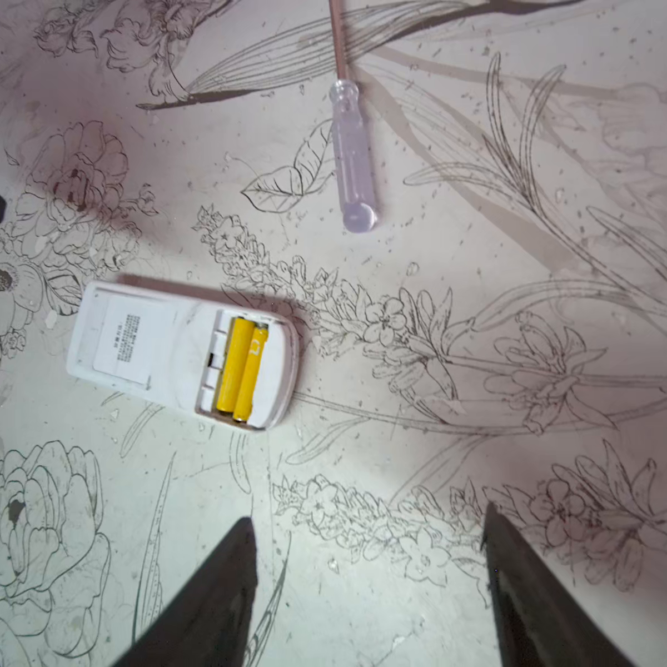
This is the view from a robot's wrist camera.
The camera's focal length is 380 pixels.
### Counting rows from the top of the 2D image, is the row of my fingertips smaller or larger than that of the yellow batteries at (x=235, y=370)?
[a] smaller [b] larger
b

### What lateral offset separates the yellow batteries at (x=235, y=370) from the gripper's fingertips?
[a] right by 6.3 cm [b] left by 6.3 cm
b

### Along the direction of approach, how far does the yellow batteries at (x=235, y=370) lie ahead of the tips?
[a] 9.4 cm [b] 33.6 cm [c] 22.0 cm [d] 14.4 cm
a

